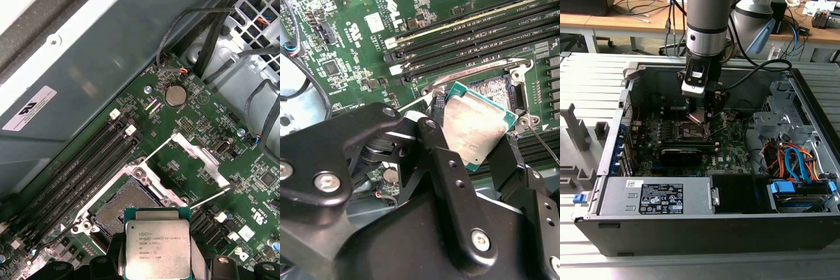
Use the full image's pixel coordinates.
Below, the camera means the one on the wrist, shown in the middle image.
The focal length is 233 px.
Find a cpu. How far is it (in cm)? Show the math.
Location: (473, 125)
Edges: (444, 114), (496, 144)
Size in pixels = sqrt((496 - 444)^2 + (144 - 114)^2) = 60 px
Real size ≈ 4.0 cm
Distance from the camera = focal length * real size / size in pixels = 233 * 4.0 / 60 = 15.5 cm
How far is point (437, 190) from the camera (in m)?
0.082
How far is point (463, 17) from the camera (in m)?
0.183
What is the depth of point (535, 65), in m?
0.202
